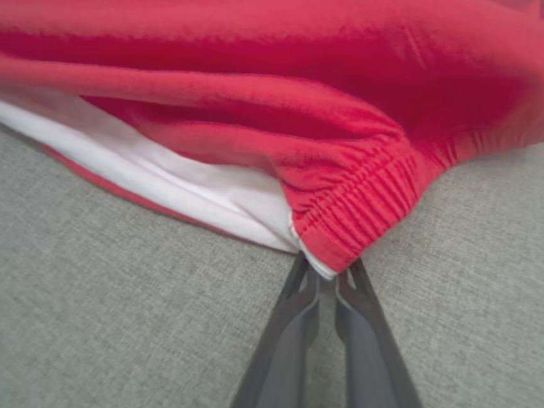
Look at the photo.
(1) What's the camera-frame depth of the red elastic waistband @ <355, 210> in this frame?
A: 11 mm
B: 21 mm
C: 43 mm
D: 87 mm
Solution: D
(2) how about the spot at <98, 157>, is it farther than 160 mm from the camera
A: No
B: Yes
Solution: A
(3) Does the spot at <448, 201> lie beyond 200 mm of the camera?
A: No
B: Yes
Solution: A
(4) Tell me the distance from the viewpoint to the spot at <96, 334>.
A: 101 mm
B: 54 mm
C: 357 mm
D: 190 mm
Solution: A
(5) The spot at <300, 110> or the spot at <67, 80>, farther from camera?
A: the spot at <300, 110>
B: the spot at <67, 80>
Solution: B
